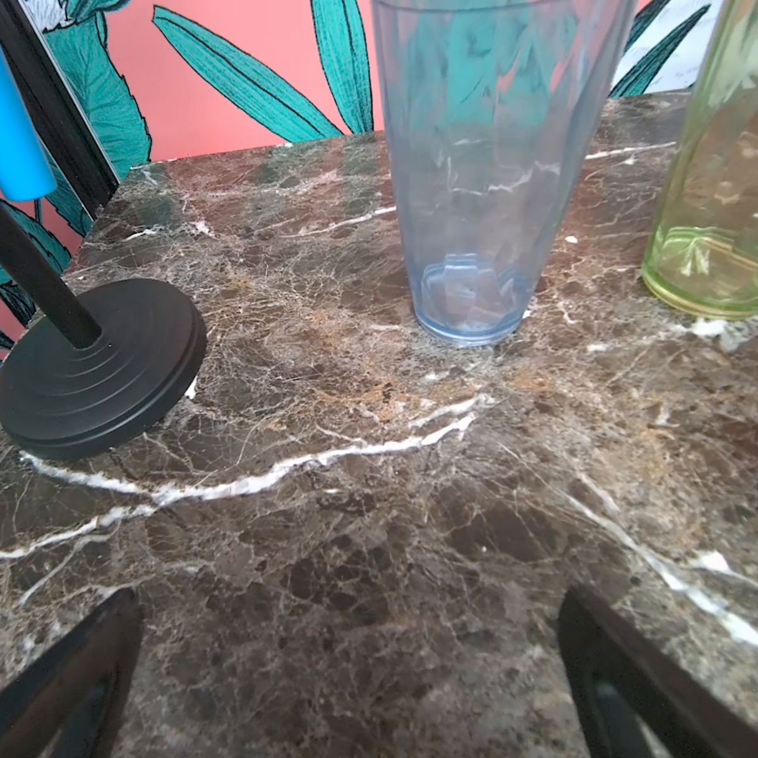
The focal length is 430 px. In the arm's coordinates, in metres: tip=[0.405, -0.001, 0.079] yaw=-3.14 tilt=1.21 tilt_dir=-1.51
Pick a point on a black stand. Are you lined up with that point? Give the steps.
Black stand: pixel (100, 369)
Going straight down, the gripper lands at: (373, 669)
Offset right in the picture ≈ -0.134 m
Offset up in the picture ≈ 0.123 m
Picture right, in the arm's axes = (cos(yaw), sin(yaw)) = (cos(-3.14), sin(-3.14)) = (-1.000, -0.002)
Picture up, in the arm's axes = (-sin(yaw), cos(yaw)) = (0.002, -1.000)
Move = offset right * picture right + offset up * picture up = -0.134 * (-1.000, -0.002) + 0.123 * (0.002, -1.000) = (0.134, -0.123) m
Goal = tip + move = (0.405, -0.001) + (0.134, -0.123) = (0.539, -0.124) m
Length of the move = sqrt(0.134^2 + (-0.123)^2) = 0.182 m
Lined up (within 0.02 m)? 0.182 >= 0.02, so no
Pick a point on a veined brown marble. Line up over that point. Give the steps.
Veined brown marble: pixel (352, 525)
Going straight down, the gripper lands at: (373, 669)
Offset right in the picture ≈ -0.006 m
Offset up in the picture ≈ 0.046 m
Picture right, in the arm's axes = (cos(yaw), sin(yaw)) = (cos(-3.14), sin(-3.14)) = (-1.000, -0.002)
Picture up, in the arm's axes = (-sin(yaw), cos(yaw)) = (0.002, -1.000)
Move = offset right * picture right + offset up * picture up = -0.006 * (-1.000, -0.002) + 0.046 * (0.002, -1.000) = (0.006, -0.046) m
Goal = tip + move = (0.405, -0.001) + (0.006, -0.046) = (0.411, -0.047) m
Length of the move = sqrt(0.006^2 + (-0.046)^2) = 0.046 m
Lined up before moving (within 0.02 m)? 0.046 >= 0.02, so no
